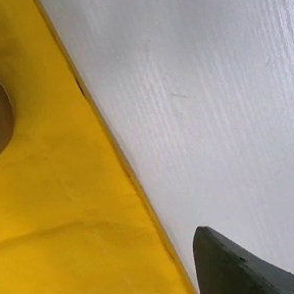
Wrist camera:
- Depth of the spot at <102, 164> from the viewer? I need it in cm.
- 24.8 centimetres
- Depth of the spot at <119, 38> from the viewer? I need it in cm.
- 21.4 centimetres
- Depth of the spot at <152, 193> from the viewer? I need it in cm.
- 25.8 centimetres
